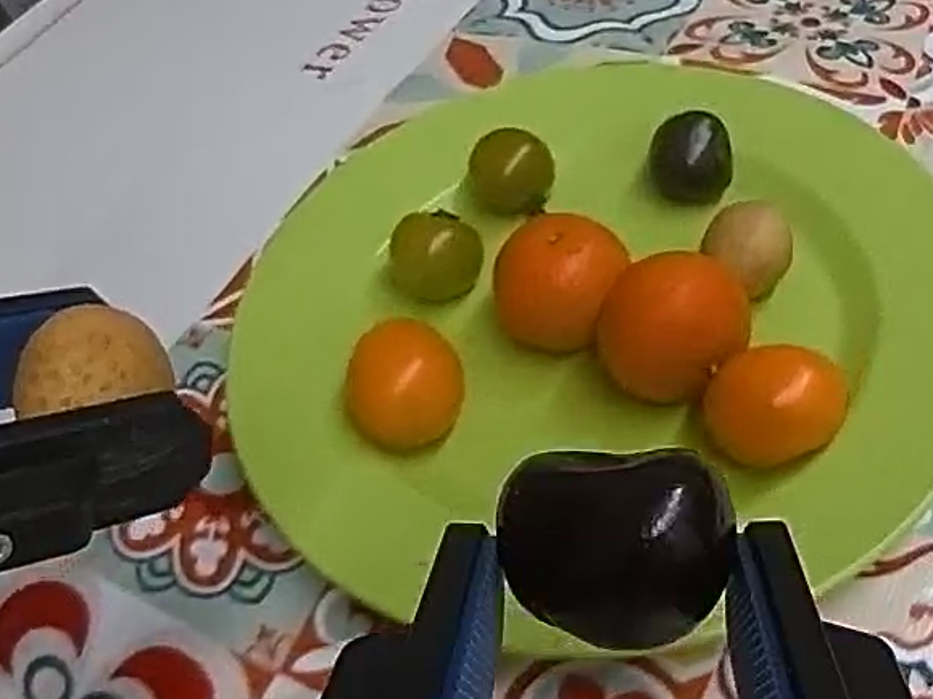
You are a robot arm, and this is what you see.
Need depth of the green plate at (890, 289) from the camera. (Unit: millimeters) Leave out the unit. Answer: 277
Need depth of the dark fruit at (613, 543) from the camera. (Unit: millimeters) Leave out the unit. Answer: 111
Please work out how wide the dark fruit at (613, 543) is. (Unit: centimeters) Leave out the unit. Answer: 2.8
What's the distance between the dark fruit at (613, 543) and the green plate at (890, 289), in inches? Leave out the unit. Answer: 7.3
